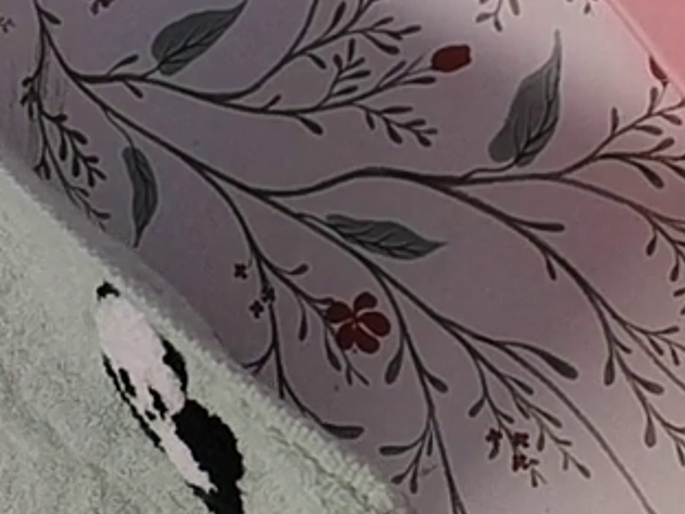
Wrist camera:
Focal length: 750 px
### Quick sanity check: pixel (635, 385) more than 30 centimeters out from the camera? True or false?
False

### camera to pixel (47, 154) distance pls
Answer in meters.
Approx. 0.220 meters

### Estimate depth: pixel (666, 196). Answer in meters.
Approx. 0.156 meters

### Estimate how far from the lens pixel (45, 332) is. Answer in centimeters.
Approx. 20.7 centimeters

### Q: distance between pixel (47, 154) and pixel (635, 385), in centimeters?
Approx. 17.9 centimeters

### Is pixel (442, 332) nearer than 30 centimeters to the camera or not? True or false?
True

